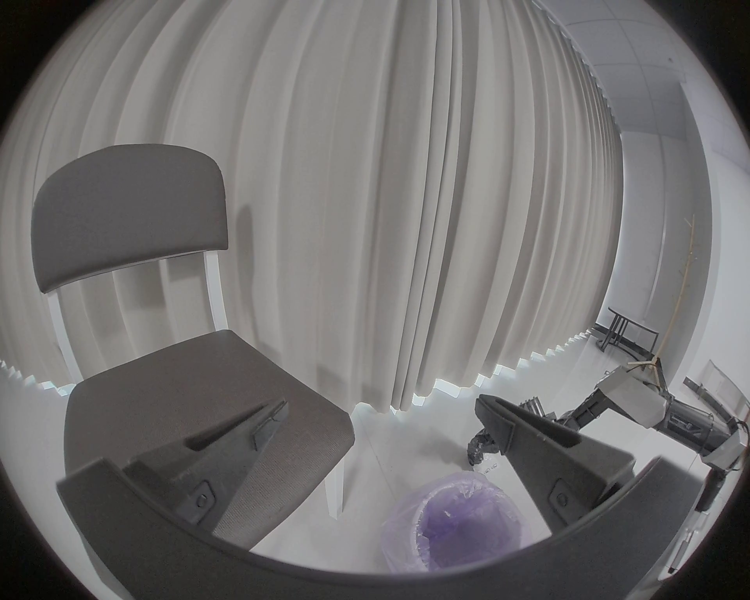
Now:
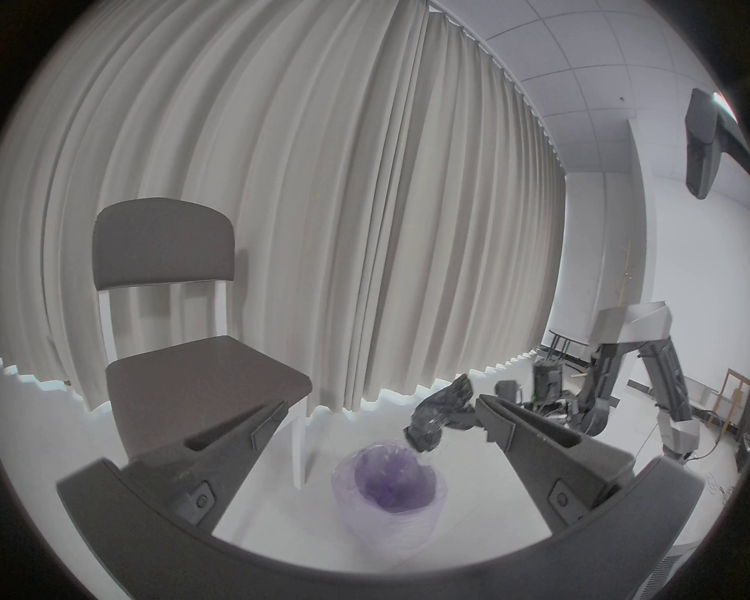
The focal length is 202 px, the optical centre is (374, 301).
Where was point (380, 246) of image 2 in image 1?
[444, 190]
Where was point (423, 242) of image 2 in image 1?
[494, 191]
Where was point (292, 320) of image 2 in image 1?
[322, 300]
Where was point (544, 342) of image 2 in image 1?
[599, 321]
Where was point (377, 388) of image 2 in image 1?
[431, 379]
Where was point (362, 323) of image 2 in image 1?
[420, 301]
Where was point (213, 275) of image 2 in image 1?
[195, 243]
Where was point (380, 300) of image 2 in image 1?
[441, 269]
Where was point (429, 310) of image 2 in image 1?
[501, 282]
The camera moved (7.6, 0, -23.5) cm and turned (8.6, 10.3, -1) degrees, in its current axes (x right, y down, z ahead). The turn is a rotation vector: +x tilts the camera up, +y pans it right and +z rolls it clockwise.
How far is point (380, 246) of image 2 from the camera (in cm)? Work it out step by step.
Same point in image 1: (444, 190)
Lens distortion: too large to triangulate
Estimated depth ≈ 78.6 cm
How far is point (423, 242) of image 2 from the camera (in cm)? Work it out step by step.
Same point in image 1: (494, 191)
Lens distortion: too large to triangulate
Estimated depth ≈ 95.4 cm
